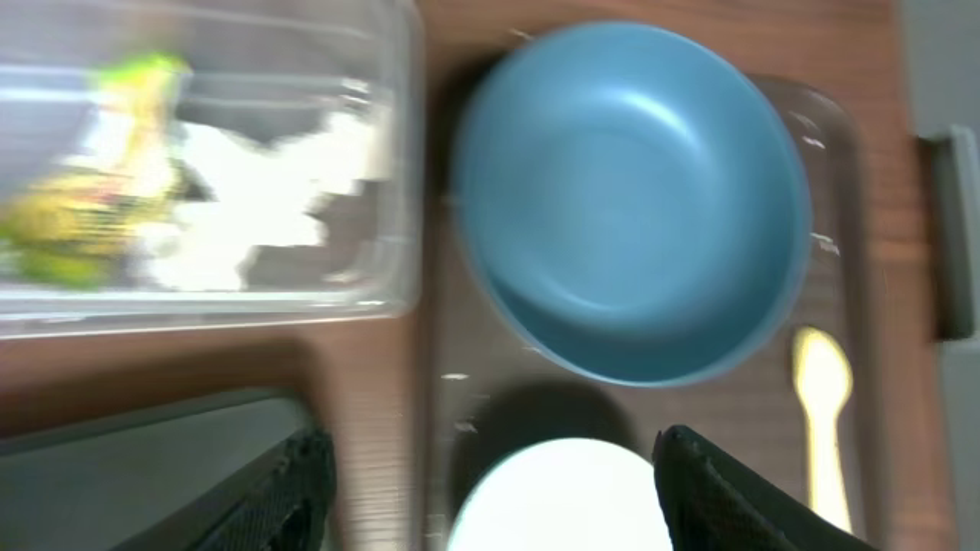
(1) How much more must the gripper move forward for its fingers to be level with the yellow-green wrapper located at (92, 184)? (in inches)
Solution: 6.1 in.
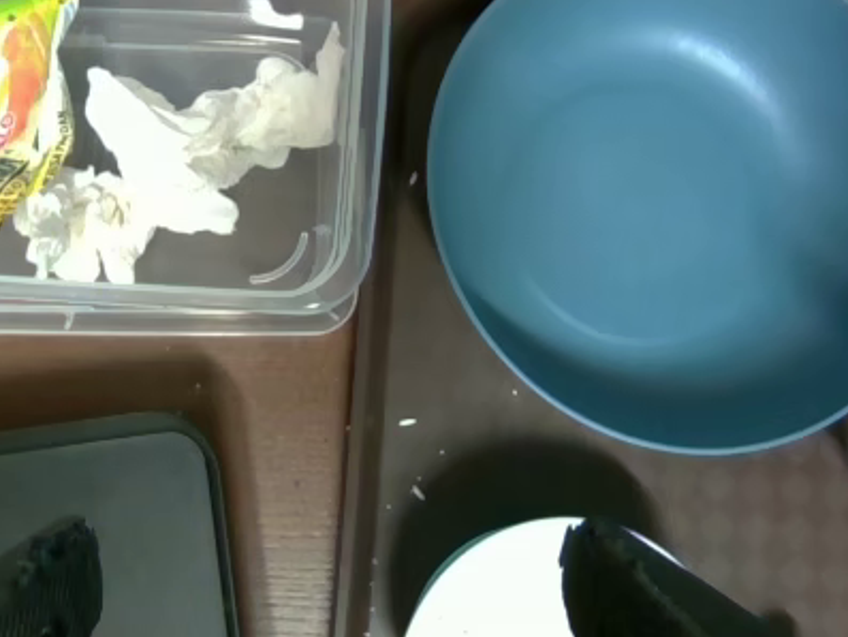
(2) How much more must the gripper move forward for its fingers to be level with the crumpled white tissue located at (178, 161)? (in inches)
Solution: 7.2 in.
